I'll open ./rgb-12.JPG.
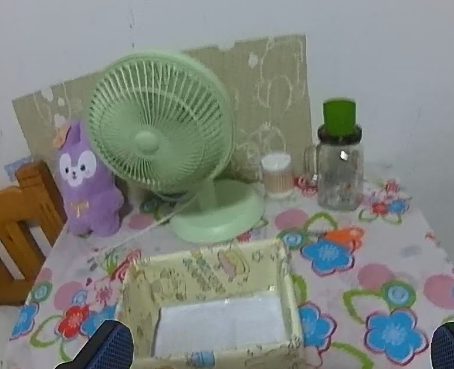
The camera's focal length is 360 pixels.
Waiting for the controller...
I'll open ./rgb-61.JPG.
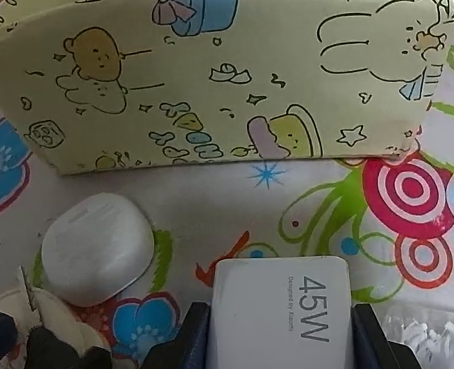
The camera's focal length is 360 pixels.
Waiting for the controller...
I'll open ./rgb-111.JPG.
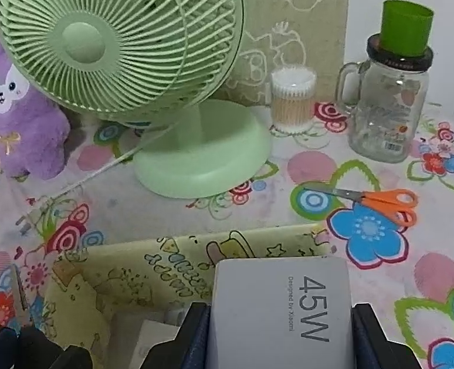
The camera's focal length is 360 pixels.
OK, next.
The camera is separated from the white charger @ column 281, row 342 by 0.096 m.
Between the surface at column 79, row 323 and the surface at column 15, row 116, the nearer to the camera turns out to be the surface at column 79, row 323.
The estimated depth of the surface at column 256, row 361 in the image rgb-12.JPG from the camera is 0.306 m.
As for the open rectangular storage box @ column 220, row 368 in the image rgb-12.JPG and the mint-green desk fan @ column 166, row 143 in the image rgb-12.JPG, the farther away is the mint-green desk fan.
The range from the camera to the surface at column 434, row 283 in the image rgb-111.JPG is 0.285 m.
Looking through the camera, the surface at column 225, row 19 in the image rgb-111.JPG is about 0.230 m away.
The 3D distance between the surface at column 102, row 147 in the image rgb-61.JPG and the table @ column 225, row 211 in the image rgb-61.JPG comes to 0.068 m.
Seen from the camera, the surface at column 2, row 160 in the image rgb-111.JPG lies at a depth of 0.443 m.
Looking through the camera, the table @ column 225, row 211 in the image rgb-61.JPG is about 0.169 m away.
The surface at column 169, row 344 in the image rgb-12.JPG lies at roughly 0.423 m from the camera.
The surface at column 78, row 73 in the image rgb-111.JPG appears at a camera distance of 0.252 m.
